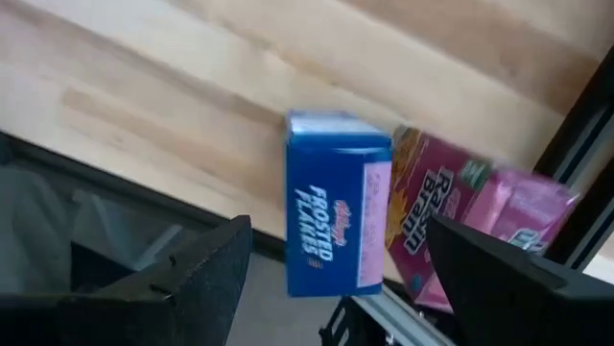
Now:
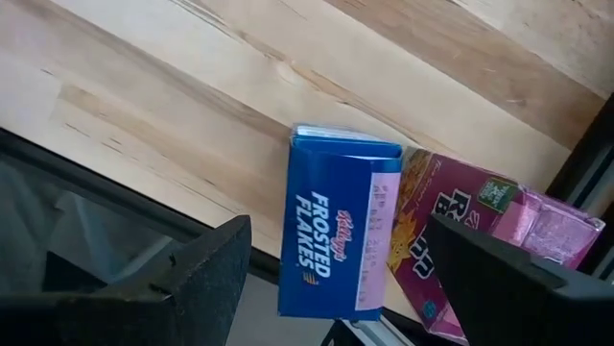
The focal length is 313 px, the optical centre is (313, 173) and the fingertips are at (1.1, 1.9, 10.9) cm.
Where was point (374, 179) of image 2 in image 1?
[367, 169]
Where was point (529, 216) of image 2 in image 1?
[503, 194]
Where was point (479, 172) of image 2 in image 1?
[459, 153]
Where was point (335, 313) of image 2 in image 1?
[339, 291]
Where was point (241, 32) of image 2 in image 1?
[227, 22]
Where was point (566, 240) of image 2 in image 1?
[540, 214]
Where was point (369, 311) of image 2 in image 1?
[371, 287]
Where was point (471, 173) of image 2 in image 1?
[453, 154]
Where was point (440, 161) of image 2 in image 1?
[427, 141]
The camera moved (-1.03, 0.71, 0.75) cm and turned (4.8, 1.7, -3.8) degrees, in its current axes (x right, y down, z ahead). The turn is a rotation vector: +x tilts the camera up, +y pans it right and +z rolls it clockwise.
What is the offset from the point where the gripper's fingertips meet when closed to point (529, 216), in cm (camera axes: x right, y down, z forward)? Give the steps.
Same point in image 1: (503, 194)
Lens distortion: small
Without the rotation = (503, 194) rotated by (-4.8, -1.7, 3.8) degrees = (490, 232)
Shift in x = 490 − 529 = -39 px
Pixels from centre = 490 − 313 = 177 px
Depth = (focal length × move right − pixels from centre × move ahead) ÷ shift = (313 × (-1.03) − 177 × 0.75) ÷ (-39) = (-322.39 − 132.75) ÷ (-39) = -455.14 ÷ (-39) = 11.7 cm
Right of the camera = (x − centre x) × depth ÷ focal length = (529 − 313) × 11.7 ÷ 313 = 8.1 cm
Down from the camera = (y − centre y) × depth ÷ focal length = (216 − 173) × 11.7 ÷ 313 = 1.6 cm
Offset = (right, down, depth) − fingertips = (8.1, 1.6, 11.7) − (1.1, 1.9, 10.9) = (7.0, -0.3, 0.8) cm
Would the fingertips close on that exact spot? no
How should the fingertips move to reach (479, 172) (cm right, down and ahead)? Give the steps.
Same point in image 1: (459, 153)
Lens distortion: small
Without the rotation = (459, 153) rotated by (-4.8, -1.7, 3.8) degrees = (448, 189)
Shift in x = 448 − 479 = -31 px
Pixels from centre = 448 − 313 = 135 px
Depth = (focal length × move right − pixels from centre × move ahead) ÷ shift = (313 × (-1.03) − 135 × 0.75) ÷ (-31) = (-322.39 − 101.25) ÷ (-31) = -423.64 ÷ (-31) = 13.7 cm
Right of the camera = (x − centre x) × depth ÷ focal length = (479 − 313) × 13.7 ÷ 313 = 7.3 cm
Down from the camera = (y − centre y) × depth ÷ focal length = (172 − 173) × 13.7 ÷ 313 = 0.0 cm
Offset = (right, down, depth) − fingertips = (7.3, 0.0, 13.7) − (1.1, 1.9, 10.9) = (6.2, -1.9, 2.8) cm
Would the fingertips close on that exact spot? no
